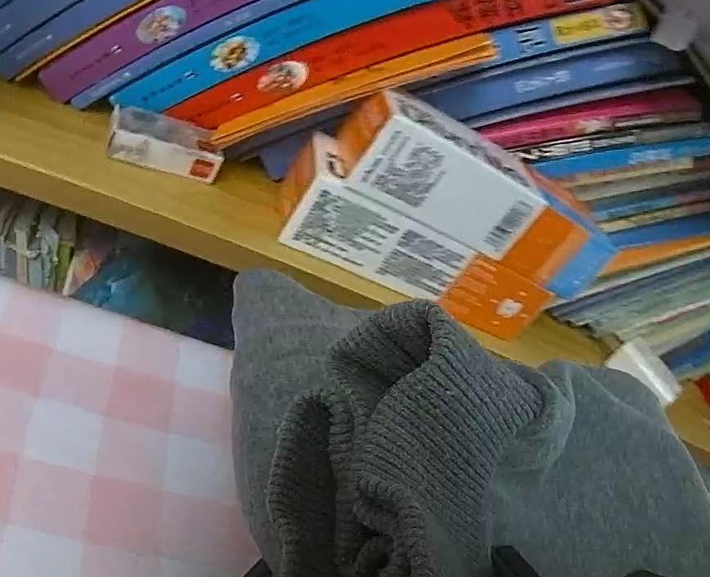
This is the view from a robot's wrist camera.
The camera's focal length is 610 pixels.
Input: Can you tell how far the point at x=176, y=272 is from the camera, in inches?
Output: 13.2 inches
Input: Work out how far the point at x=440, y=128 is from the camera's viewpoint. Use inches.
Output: 10.6 inches
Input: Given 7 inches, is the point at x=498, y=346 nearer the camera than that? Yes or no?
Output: no
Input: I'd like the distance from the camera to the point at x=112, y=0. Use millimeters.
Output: 252 millimeters
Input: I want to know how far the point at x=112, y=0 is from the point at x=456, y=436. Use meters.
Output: 0.255 meters
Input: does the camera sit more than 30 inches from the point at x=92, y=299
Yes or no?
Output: no
